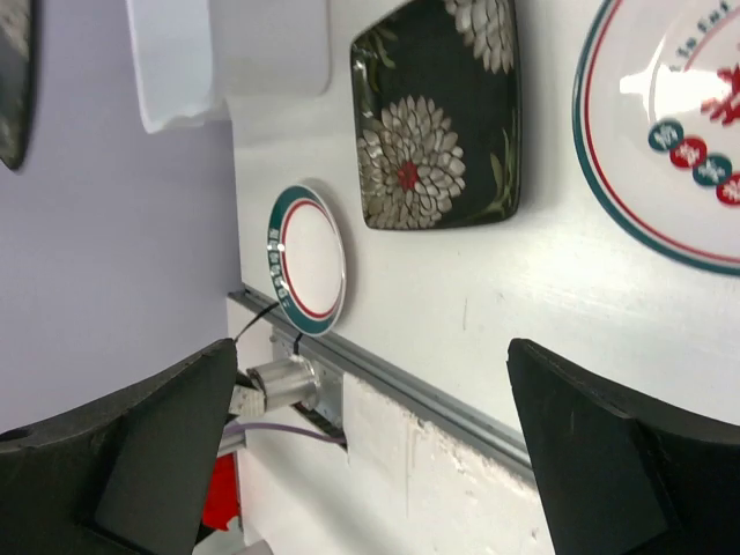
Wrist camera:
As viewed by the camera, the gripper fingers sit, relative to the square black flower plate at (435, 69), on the left.
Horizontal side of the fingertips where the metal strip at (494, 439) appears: right
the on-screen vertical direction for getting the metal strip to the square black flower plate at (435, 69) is up
